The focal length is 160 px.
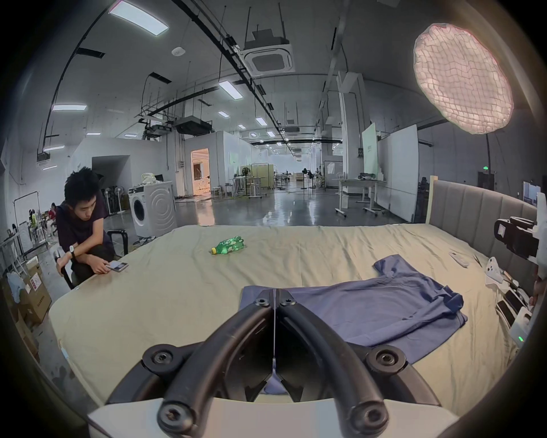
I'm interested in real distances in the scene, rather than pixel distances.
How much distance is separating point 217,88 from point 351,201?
5300mm

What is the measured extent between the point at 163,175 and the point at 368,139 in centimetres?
804.7

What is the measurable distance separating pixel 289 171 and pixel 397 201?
5.13m

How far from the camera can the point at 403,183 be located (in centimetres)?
241.4

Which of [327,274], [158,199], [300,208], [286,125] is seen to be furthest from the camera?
[286,125]

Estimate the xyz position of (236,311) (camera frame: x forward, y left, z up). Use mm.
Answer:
(377, 97, -241)

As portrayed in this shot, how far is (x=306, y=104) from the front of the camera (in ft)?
20.84

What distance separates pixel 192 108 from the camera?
550.4 cm

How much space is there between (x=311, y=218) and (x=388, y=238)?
7.675 feet

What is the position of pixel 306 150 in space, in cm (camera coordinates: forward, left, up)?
(679.1, -147.4, 309.8)

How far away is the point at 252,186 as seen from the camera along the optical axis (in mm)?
5691

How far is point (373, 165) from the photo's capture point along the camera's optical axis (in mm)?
3370

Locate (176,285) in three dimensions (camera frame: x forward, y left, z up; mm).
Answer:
(466, 333, -226)

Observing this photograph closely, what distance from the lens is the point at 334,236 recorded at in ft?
2.78

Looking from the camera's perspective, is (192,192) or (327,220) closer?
(327,220)

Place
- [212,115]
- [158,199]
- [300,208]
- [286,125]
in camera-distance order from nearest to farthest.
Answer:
1. [158,199]
2. [300,208]
3. [212,115]
4. [286,125]

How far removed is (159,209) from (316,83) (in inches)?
275.59

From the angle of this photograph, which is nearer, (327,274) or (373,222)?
(327,274)

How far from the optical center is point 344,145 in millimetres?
5364

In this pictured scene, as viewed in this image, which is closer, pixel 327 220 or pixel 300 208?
pixel 327 220

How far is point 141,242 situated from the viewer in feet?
5.98

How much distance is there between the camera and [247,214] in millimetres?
3601

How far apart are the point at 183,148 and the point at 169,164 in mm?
1038
